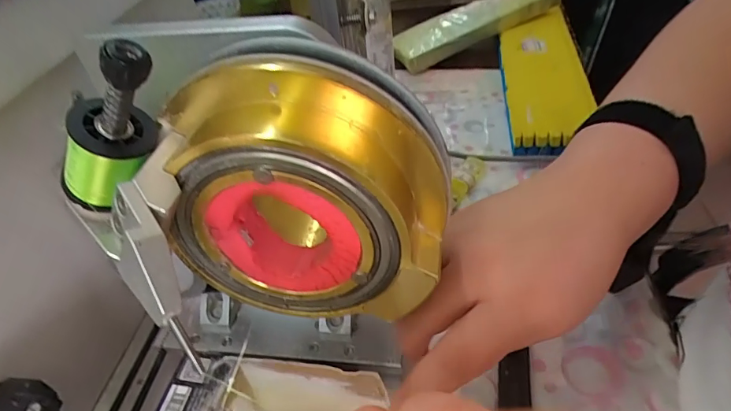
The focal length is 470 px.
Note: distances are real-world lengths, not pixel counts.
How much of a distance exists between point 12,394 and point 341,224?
0.15 m

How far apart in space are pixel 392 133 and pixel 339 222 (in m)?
0.04

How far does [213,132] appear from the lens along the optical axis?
171mm

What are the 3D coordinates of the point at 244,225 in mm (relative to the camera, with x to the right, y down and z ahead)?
(-48, 8, 188)

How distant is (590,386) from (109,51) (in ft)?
0.94

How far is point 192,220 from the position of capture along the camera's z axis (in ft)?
0.58

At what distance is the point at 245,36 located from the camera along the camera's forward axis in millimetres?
166

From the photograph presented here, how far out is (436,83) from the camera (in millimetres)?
547

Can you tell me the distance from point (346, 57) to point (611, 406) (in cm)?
24.1

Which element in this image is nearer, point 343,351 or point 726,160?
point 343,351

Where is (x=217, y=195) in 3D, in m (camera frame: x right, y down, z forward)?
(-0.052, -0.003, 0.166)

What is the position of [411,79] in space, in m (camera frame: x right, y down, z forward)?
(0.054, -0.148, 0.553)

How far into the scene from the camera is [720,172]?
0.954 ft

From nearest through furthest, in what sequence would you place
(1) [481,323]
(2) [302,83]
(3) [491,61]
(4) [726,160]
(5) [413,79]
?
(2) [302,83]
(1) [481,323]
(4) [726,160]
(5) [413,79]
(3) [491,61]

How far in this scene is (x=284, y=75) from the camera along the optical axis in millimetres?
150

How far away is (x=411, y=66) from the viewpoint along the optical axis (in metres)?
0.56

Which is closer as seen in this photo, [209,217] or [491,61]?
[209,217]

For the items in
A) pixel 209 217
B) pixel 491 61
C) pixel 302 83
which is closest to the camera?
pixel 302 83

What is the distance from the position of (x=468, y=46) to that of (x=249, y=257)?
46.9 centimetres

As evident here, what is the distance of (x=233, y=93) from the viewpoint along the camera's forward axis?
0.16 meters

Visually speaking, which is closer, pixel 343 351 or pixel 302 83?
pixel 302 83

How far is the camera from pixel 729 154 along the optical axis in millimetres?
289

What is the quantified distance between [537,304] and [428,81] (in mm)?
392
